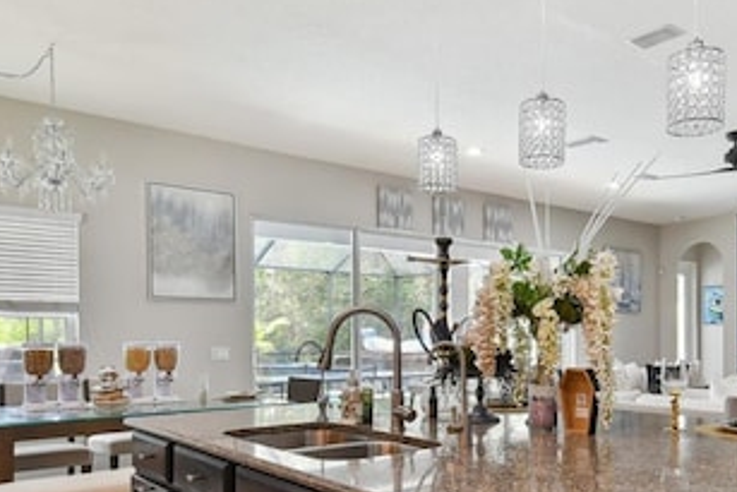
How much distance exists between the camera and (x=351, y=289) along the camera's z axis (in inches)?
278

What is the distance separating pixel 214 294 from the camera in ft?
20.3

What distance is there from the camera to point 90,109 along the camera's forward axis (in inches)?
223

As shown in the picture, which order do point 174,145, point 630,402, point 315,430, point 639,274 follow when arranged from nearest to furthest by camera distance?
1. point 315,430
2. point 630,402
3. point 174,145
4. point 639,274

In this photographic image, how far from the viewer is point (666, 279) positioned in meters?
9.97

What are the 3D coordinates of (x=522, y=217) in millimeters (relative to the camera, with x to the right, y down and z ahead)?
(1868, -324, 8383)

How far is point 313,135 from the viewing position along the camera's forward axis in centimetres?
609

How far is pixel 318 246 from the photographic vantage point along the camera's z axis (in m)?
6.97

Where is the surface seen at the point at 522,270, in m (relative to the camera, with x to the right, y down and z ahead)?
(0.49, 0.08, 2.16)

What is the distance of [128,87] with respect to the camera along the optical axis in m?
5.15

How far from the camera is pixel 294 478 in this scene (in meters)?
1.58

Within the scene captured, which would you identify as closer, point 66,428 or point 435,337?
point 435,337

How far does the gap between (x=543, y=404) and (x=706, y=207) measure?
25.5ft

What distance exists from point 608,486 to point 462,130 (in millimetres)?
4649

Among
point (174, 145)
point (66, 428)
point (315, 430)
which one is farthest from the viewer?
point (174, 145)

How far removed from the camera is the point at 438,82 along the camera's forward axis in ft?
15.4

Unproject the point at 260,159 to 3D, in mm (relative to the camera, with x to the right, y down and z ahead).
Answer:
(-911, -723, 6581)

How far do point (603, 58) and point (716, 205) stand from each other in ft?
17.7

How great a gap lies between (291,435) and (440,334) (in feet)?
1.96

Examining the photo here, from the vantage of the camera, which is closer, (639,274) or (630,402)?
(630,402)

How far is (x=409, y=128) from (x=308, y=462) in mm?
4313

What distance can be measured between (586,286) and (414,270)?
559cm

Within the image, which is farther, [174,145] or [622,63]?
[174,145]
